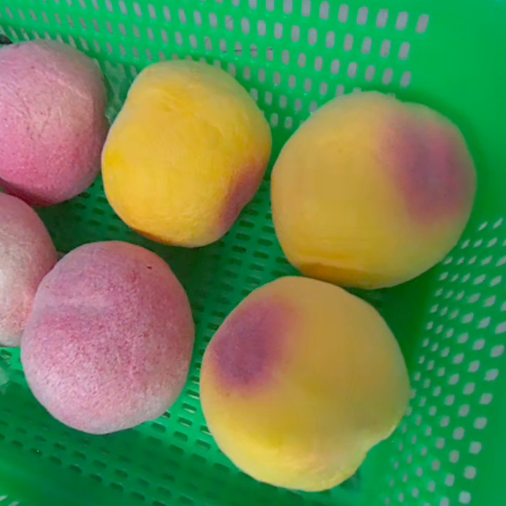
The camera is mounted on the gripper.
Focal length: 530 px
> Does the yellow peach at (300,375) fit in 4.3 cm of space side to side? Answer yes or no.
no
> i need the depth for the yellow peach at (300,375)
A rough figure will do.
The yellow peach at (300,375) sits about 18 cm away.
